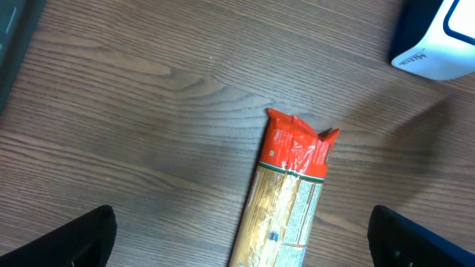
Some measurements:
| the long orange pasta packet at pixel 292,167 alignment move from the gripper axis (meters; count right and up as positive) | (0.062, -0.082) |
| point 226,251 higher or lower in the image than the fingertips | lower |
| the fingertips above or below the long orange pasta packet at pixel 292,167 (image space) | below |
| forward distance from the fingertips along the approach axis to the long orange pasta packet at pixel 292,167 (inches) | 6.2 |
